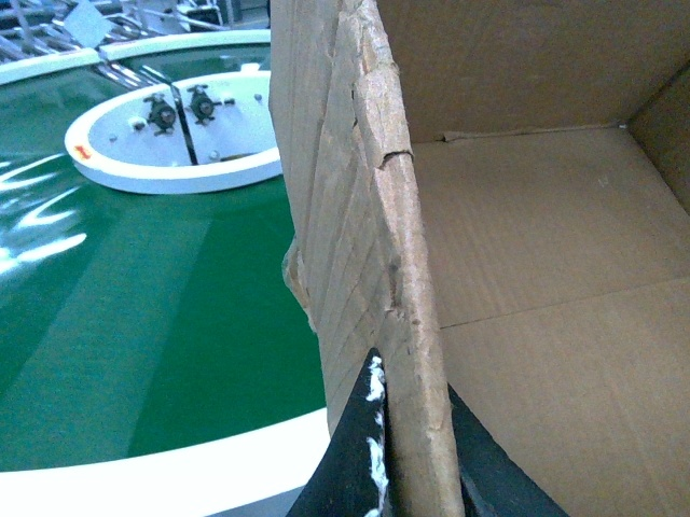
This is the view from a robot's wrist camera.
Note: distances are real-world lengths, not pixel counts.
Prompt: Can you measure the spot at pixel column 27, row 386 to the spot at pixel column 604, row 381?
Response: approximately 0.55 m

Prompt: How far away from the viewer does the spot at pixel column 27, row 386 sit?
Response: approximately 0.47 m

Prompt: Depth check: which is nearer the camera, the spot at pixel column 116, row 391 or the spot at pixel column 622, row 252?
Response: the spot at pixel column 622, row 252

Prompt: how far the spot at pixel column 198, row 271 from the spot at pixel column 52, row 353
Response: approximately 0.19 m

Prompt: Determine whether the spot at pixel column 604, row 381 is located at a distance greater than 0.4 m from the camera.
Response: no

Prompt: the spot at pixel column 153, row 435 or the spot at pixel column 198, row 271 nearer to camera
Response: the spot at pixel column 153, row 435

